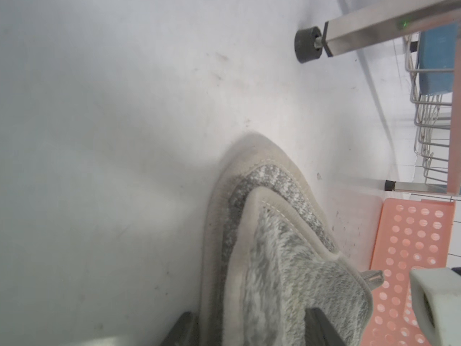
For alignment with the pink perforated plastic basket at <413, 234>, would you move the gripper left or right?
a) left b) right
b

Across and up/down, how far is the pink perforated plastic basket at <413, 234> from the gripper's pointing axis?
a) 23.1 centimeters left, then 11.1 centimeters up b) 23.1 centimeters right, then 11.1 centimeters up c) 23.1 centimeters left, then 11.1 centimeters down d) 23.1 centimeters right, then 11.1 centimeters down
d

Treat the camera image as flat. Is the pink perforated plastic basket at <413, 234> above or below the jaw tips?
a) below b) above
b

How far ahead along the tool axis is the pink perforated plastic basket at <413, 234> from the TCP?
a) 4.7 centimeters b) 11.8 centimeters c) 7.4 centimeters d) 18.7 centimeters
d

